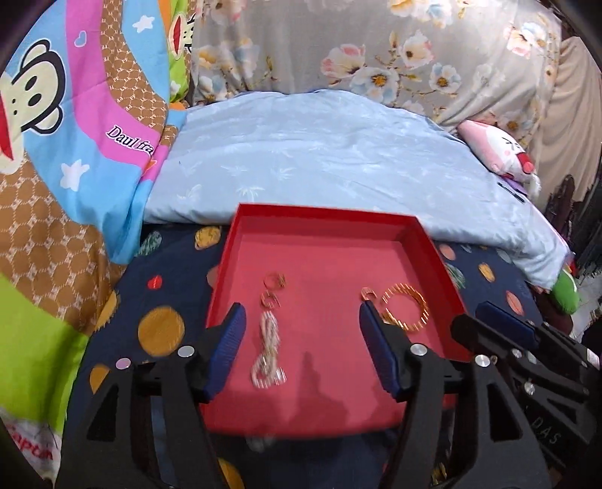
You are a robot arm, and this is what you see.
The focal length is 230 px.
Which one is more distant from the lens: the spot at pixel 293,194 or the spot at pixel 324,263?
the spot at pixel 293,194
Where along the depth axis is the spot at pixel 442,176, counting from the camera in millimeters?
482 mm
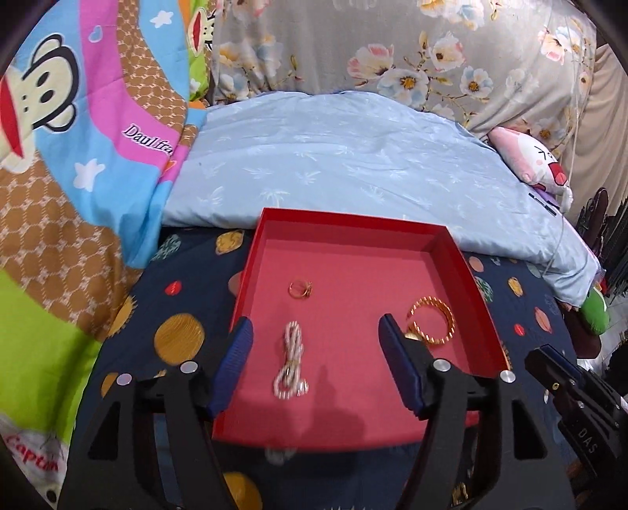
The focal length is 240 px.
Which one is more distant from the lens: the spot at pixel 197,288 or the spot at pixel 418,425?
the spot at pixel 197,288
Where along the depth axis is the spot at pixel 294,417, counting from the camera in millimeters?
164 mm
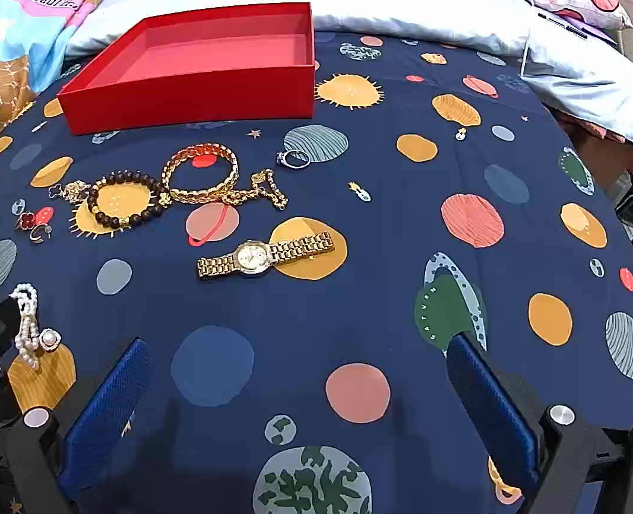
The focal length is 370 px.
Which one is more distant from the lens: the spot at pixel 334,137 or the spot at pixel 136,51?
the spot at pixel 136,51
Where along the depth axis is the spot at pixel 94,501, counting from the camera in millimeters?
121 mm
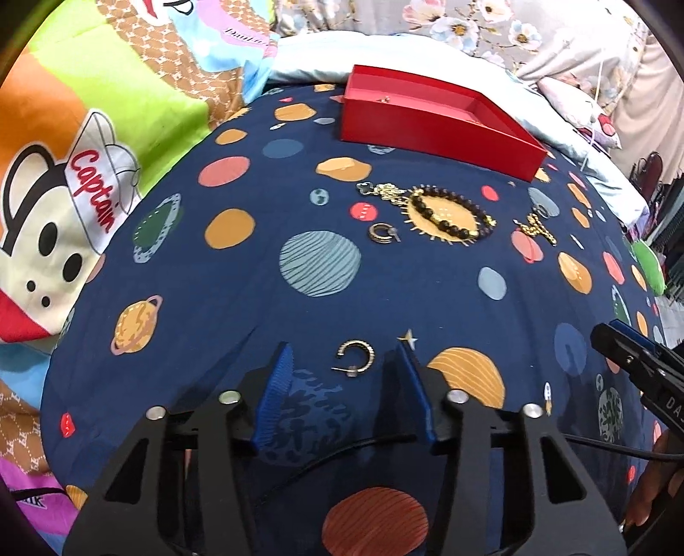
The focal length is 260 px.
Which one is more distant from the lens: the spot at pixel 131,200 or the spot at pixel 399,430?
the spot at pixel 131,200
Where along the depth axis is the spot at pixel 230,304, counting from the camera in millimeters?
137 mm
